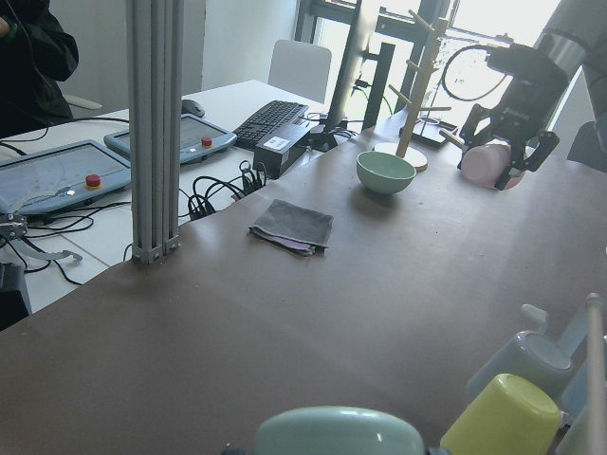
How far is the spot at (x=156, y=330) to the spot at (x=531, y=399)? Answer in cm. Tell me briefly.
Looks like 42 centimetres.

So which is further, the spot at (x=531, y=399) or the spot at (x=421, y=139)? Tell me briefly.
The spot at (x=421, y=139), it's more distant.

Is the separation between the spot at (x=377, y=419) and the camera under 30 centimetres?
Yes.

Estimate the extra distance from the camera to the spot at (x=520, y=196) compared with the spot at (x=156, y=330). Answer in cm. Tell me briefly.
It's 54 centimetres deeper.

